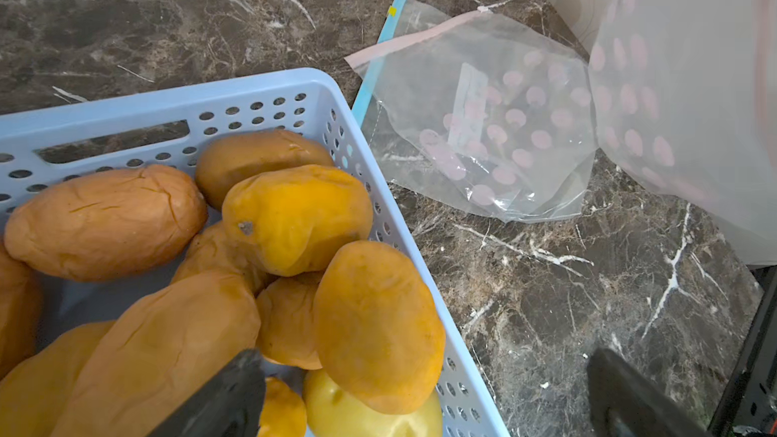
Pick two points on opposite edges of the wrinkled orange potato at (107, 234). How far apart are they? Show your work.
Actual size ≈ 5.6 cm
Edges: (92, 174), (118, 277)
Size in pixels = √((118 - 92)² + (277 - 174)²) = 106 px
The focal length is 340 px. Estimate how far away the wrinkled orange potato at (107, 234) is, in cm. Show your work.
Depth = focal length × actual size / size in pixels = 340 × 5.6 / 106 = 18.0 cm
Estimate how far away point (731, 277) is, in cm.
46.2
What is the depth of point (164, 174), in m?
0.196
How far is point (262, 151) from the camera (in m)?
0.221
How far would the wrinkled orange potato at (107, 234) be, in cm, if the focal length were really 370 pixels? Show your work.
Depth = focal length × actual size / size in pixels = 370 × 5.6 / 106 = 19.5 cm
